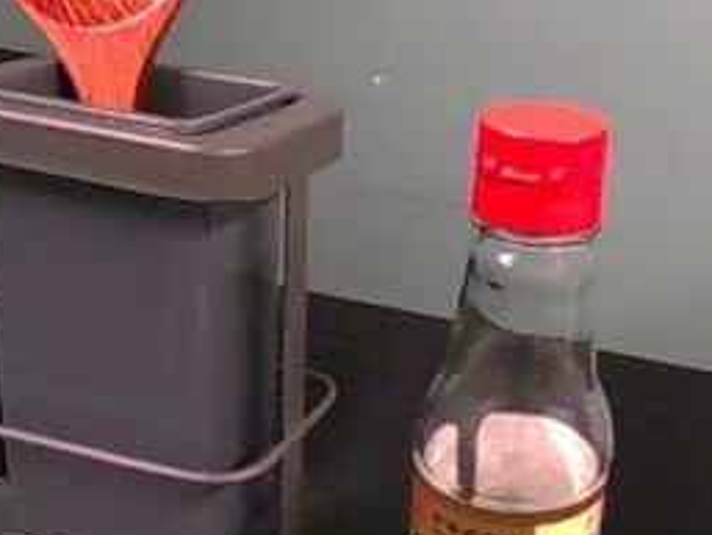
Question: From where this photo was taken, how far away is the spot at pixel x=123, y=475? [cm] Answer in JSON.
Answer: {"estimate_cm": 28.4}

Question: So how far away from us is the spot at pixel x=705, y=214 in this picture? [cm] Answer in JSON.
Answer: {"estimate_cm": 79.2}

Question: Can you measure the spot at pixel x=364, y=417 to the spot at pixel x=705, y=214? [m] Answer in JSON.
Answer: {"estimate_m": 0.427}

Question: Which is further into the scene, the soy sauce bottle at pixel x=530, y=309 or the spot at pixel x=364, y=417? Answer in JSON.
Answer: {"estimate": "spot at pixel x=364, y=417"}

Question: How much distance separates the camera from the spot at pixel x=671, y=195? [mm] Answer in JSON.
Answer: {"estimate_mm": 796}

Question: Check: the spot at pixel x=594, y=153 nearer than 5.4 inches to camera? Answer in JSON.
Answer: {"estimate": false}

